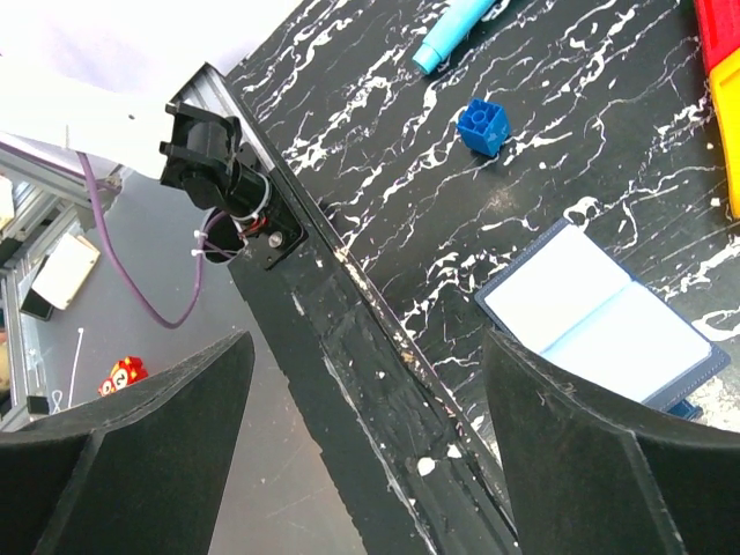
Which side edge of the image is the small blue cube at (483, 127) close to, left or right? Right.
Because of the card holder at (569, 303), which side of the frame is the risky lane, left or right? Right.
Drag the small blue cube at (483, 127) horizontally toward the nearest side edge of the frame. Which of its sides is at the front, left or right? Right.
